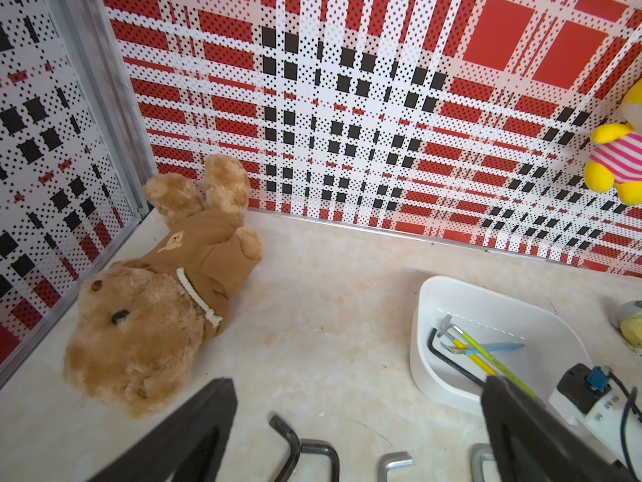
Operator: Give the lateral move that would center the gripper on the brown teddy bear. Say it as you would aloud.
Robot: Left by twenty centimetres
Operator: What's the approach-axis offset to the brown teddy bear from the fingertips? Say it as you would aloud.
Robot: Fifteen centimetres
